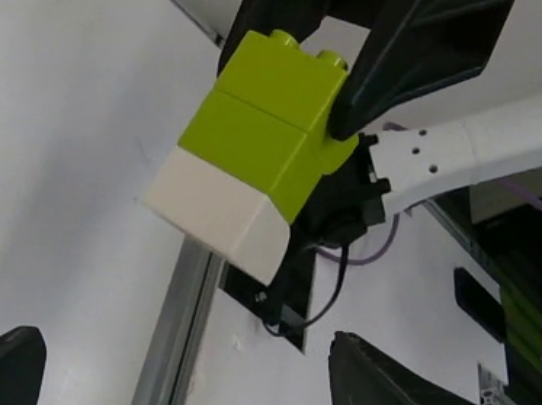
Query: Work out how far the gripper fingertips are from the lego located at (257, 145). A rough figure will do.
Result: 6 cm
